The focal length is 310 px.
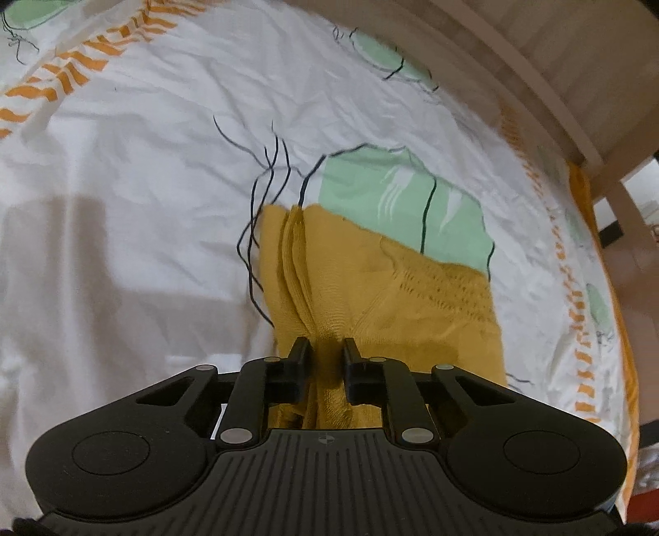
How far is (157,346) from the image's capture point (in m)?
0.13

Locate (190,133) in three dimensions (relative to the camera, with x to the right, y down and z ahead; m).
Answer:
(-0.104, -0.110, 0.203)

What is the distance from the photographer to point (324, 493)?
46mm

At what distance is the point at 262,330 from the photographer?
167 mm

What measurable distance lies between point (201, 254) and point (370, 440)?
5.63 inches

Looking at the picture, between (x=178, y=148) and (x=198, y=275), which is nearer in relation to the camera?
(x=198, y=275)

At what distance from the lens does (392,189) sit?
276 millimetres

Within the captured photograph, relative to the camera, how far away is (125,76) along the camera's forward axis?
0.630 ft

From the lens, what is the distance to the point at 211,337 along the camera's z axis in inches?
5.92

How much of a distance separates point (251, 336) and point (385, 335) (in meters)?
0.07

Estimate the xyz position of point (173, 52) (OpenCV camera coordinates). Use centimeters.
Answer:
(-16.0, -23.5, 22.8)

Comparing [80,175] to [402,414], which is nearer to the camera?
[402,414]

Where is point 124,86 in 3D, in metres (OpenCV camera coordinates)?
(-0.177, -0.168, 0.188)

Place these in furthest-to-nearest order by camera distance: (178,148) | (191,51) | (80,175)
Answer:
1. (191,51)
2. (178,148)
3. (80,175)

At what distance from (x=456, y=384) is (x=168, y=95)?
11.25 inches

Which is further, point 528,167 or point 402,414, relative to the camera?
point 528,167

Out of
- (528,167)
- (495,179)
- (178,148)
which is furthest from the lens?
(528,167)

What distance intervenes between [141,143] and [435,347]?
9.54 inches

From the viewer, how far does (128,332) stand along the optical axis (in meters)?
0.13

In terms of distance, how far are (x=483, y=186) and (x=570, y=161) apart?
83.1 centimetres

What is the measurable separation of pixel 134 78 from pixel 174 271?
20.5 cm

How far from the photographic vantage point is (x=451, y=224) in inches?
11.98

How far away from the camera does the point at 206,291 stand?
0.16 meters
